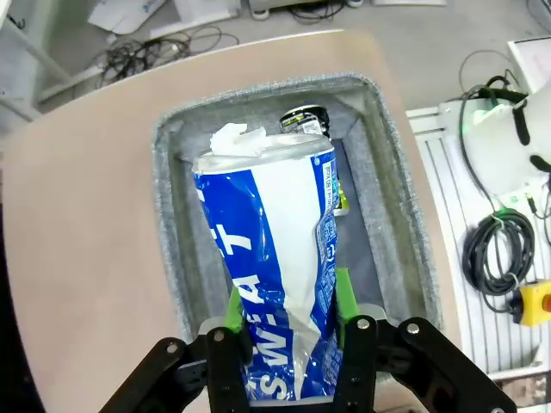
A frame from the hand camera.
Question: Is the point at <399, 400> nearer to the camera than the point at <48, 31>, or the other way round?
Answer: Closer: the point at <399, 400>

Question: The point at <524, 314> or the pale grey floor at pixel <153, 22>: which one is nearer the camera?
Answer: The point at <524, 314> is nearer.

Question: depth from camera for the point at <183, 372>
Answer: I'd say 3.6in.

